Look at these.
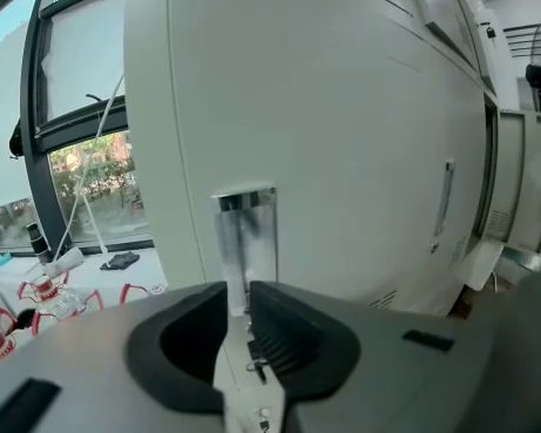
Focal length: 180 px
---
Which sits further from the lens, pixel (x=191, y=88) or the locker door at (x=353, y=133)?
the locker door at (x=353, y=133)
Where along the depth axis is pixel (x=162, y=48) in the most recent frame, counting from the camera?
approximately 7.3 cm
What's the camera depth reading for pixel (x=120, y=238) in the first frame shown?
approximately 74.6 cm
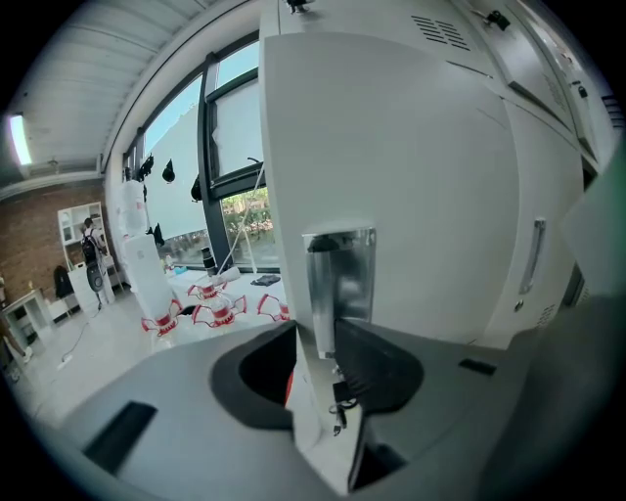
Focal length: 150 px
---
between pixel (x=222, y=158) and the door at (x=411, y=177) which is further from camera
pixel (x=222, y=158)
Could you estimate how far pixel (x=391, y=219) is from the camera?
approximately 8.9 cm
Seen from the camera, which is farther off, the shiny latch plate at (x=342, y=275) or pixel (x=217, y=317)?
pixel (x=217, y=317)
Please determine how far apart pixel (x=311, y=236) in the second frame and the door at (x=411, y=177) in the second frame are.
approximately 7.9 cm
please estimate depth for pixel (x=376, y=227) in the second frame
approximately 9.1 cm
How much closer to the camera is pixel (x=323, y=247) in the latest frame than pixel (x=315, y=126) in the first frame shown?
2.6 cm
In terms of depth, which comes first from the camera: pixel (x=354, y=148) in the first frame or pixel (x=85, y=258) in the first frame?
pixel (x=354, y=148) in the first frame
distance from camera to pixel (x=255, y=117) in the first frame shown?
approximately 10.3 cm
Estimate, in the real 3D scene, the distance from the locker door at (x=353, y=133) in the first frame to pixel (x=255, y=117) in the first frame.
approximately 7.6 cm
